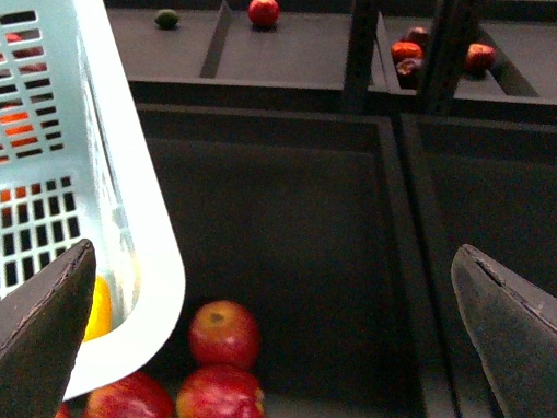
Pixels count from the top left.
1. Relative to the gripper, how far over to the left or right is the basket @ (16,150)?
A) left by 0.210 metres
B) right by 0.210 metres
A
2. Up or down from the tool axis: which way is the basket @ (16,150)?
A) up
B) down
B
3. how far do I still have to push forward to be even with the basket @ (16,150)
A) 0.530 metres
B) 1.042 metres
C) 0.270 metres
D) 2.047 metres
C
